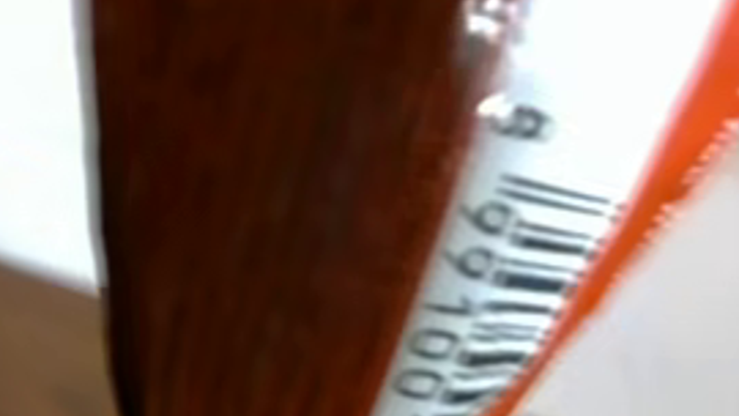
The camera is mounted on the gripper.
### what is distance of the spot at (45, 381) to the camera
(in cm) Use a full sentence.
Along the camera's viewing axis, the spot at (45, 381) is 61.9cm out.

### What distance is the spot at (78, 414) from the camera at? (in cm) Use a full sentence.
Looking through the camera, the spot at (78, 414) is about 62.0cm away.

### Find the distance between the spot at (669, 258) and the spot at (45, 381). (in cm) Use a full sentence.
The segment joining the spot at (669, 258) and the spot at (45, 381) has a length of 49.3cm.

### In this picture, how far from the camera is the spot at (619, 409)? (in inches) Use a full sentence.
The z-distance from the camera to the spot at (619, 409) is 35.9in.

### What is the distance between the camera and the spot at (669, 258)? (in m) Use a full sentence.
The distance between the lens and the spot at (669, 258) is 0.744m.

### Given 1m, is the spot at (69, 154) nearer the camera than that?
yep

